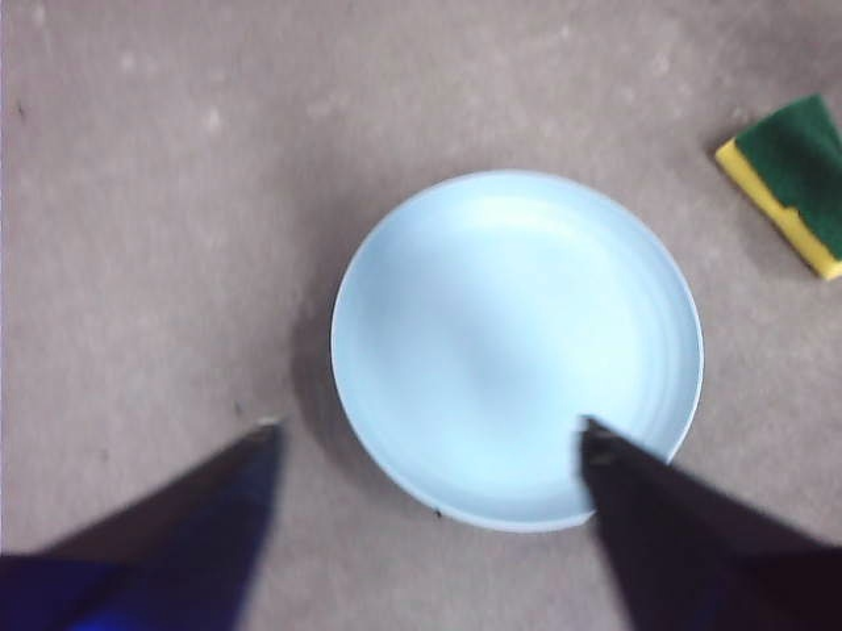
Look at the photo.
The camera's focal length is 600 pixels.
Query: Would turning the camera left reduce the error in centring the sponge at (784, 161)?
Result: no
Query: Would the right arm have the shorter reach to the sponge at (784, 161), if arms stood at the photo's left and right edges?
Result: yes
